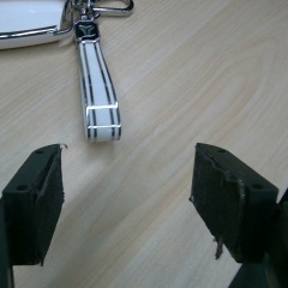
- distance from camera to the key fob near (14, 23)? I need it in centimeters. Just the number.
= 15
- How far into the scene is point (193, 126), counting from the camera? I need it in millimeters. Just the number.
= 168
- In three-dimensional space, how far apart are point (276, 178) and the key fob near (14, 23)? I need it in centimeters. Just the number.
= 19
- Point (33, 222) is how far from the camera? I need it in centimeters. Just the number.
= 6
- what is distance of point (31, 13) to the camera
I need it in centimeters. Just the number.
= 16
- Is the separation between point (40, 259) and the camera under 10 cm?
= yes
